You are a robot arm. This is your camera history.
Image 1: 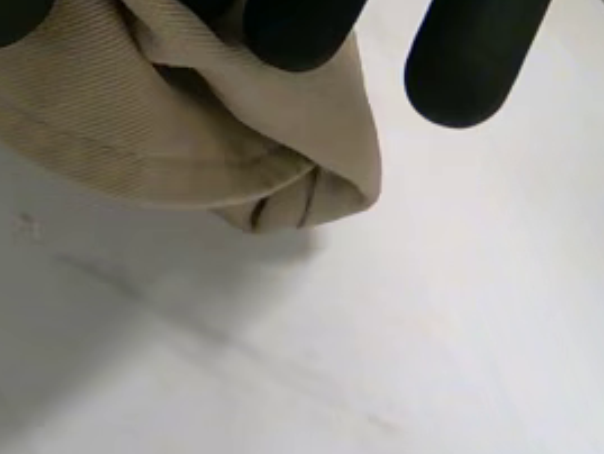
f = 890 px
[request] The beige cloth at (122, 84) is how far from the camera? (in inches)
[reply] 4.5
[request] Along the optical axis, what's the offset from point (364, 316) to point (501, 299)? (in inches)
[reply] 1.7
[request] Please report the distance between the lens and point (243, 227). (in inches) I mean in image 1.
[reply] 7.0
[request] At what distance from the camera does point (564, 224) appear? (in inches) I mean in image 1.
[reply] 11.6
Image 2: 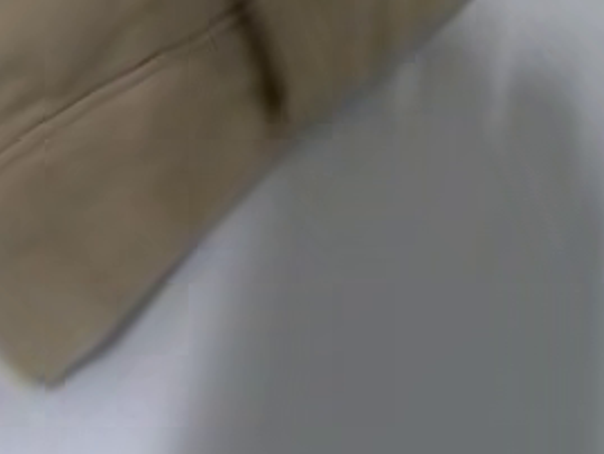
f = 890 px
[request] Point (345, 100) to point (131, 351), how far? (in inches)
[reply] 3.3
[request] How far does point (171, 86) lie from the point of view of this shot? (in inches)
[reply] 8.5
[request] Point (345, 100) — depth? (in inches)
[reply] 9.1
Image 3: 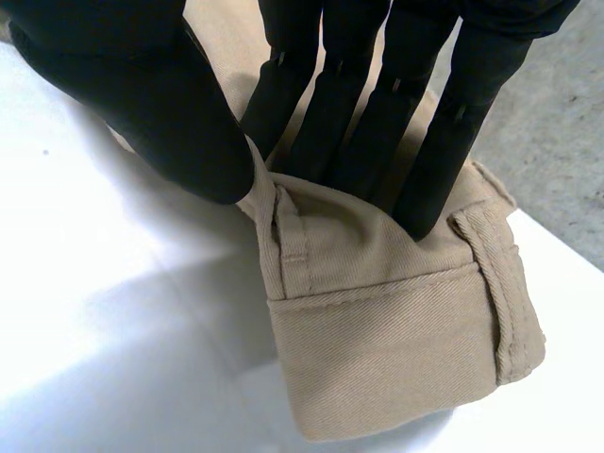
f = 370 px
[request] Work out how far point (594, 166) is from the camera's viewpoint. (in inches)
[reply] 19.0
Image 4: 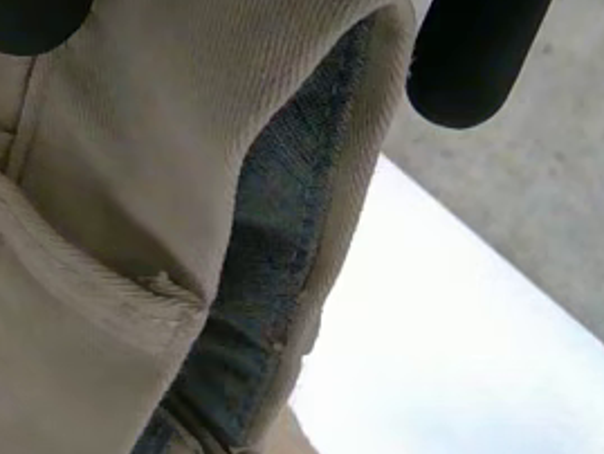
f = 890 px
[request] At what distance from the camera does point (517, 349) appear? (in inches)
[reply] 23.3
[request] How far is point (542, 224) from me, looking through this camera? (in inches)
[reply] 26.7
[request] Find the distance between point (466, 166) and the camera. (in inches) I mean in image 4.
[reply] 27.1
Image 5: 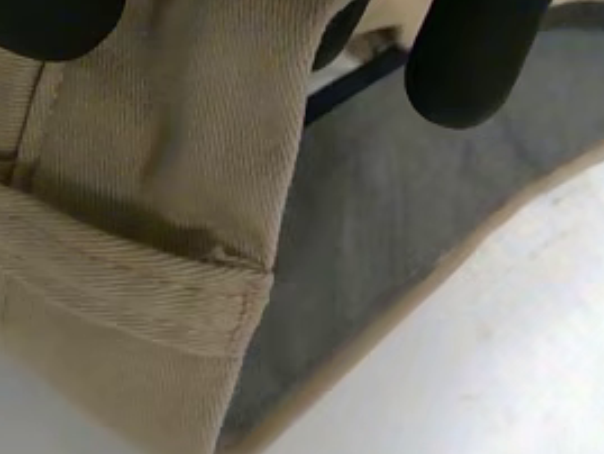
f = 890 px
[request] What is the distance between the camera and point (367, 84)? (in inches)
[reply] 8.8
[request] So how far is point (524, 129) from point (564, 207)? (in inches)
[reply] 0.9
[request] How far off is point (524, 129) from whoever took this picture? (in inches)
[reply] 9.4
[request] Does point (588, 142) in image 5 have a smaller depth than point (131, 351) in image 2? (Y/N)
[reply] N.
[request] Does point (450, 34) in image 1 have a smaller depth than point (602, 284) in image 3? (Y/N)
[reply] Y.
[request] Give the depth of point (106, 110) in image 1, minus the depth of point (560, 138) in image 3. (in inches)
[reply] -15.3
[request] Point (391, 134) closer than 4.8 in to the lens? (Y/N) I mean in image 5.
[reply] N.
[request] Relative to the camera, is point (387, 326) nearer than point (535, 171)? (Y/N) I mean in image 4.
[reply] Y.
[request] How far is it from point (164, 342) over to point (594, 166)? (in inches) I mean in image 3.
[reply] 22.5
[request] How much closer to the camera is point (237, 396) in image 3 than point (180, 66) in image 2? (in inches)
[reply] 3.3
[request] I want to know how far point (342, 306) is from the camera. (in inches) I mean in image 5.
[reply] 8.3
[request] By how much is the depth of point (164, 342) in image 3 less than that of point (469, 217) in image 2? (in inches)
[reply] 3.4
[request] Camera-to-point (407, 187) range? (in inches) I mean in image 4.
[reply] 27.0
